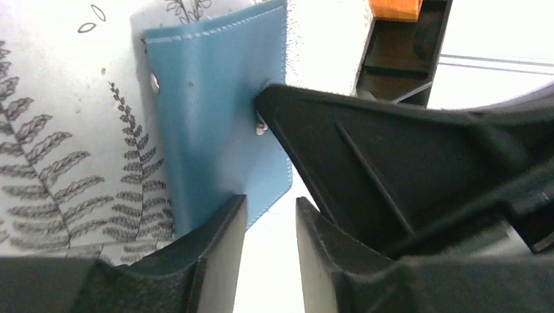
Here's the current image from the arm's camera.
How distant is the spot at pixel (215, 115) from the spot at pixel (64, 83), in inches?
Around 2 inches, point to point.

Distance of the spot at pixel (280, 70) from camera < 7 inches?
yes

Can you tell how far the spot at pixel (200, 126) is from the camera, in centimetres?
Its depth is about 11 centimetres.

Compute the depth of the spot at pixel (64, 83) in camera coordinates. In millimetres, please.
78 millimetres from the camera.

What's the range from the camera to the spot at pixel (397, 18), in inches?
That's 14 inches.

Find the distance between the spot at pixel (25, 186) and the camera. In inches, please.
Around 3 inches.

